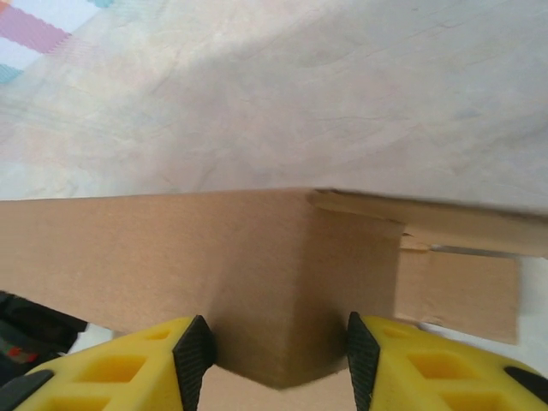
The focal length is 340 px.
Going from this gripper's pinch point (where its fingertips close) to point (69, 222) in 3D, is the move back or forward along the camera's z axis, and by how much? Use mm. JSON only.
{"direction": "forward", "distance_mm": 67}

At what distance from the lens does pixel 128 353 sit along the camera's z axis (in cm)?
6.9

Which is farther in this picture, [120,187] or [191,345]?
[120,187]

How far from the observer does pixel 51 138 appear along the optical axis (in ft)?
1.686

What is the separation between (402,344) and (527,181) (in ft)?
0.545

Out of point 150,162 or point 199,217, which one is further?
point 150,162

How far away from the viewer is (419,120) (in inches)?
8.56

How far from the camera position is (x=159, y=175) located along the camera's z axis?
1.188ft

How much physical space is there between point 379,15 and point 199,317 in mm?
242

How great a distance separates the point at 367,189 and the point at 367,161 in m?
0.020

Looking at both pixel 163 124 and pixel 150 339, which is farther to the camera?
pixel 163 124

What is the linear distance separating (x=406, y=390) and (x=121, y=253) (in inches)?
4.40

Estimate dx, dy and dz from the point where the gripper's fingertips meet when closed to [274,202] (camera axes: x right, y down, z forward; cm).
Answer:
(0.0, -3.6, 0.3)

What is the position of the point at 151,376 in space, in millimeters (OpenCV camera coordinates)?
(-21, 31, 60)

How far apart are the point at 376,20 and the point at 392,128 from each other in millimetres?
81

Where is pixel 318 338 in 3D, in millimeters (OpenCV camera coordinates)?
(14, 37, 94)

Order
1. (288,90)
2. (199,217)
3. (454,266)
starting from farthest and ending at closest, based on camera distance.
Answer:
(288,90) → (454,266) → (199,217)

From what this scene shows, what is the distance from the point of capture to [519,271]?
0.183 meters

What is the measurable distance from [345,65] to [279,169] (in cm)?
9.3

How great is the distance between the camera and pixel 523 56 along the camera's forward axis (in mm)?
188

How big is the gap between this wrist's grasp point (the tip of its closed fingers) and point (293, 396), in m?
0.194

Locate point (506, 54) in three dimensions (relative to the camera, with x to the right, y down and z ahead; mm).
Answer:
(137, -88, 193)

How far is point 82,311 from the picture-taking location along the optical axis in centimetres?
13.9

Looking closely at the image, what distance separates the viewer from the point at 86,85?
46.6 centimetres

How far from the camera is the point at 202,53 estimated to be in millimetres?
336

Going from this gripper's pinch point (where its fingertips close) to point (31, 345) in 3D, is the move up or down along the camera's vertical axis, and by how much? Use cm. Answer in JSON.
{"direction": "down", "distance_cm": 6.3}

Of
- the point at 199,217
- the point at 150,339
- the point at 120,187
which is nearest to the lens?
the point at 150,339
